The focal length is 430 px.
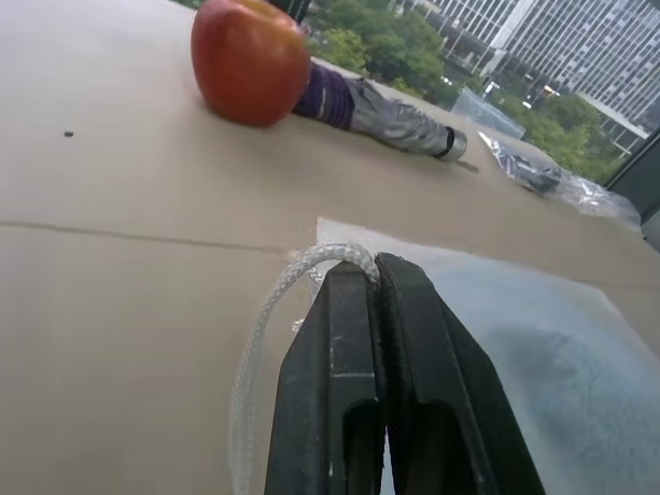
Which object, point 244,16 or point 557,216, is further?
point 557,216

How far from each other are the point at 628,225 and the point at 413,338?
0.732 m

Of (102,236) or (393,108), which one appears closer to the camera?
(102,236)

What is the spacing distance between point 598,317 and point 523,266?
0.222 ft

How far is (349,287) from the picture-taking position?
0.077 meters

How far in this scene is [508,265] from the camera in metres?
0.324

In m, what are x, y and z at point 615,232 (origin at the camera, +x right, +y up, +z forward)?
(0.397, 0.020, 0.586)

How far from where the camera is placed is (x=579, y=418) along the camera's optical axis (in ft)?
0.688

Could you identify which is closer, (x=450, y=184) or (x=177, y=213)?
(x=177, y=213)

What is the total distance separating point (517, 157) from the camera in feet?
1.825

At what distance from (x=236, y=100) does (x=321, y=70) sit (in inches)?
3.83

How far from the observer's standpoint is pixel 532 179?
53.9cm

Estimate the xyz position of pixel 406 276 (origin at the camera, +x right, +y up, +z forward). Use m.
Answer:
(0.014, -0.005, 0.080)

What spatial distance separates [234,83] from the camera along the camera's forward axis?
0.889ft

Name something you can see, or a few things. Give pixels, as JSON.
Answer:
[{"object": "cord", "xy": [310, 267]}]

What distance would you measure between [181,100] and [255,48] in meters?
0.060

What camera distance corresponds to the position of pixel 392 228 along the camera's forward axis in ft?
0.925

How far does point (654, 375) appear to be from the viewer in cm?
29.3
